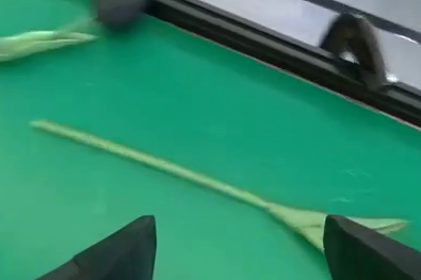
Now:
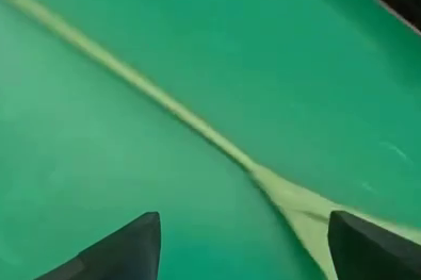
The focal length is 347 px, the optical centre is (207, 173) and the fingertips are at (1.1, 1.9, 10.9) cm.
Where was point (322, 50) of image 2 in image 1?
[284, 120]
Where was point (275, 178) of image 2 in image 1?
[285, 209]
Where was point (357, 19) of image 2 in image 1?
[299, 96]
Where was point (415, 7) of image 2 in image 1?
[333, 82]
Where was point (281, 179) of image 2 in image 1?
[290, 208]
